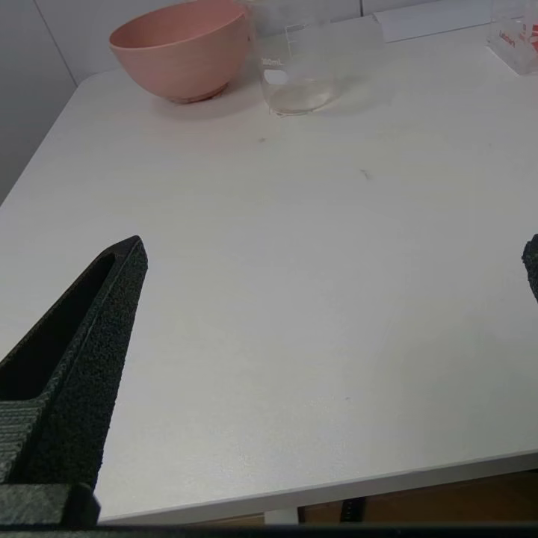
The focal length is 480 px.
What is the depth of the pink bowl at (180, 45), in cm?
47.6
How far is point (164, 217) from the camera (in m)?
0.372
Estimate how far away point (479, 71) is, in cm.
44.3
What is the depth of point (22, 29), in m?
0.607
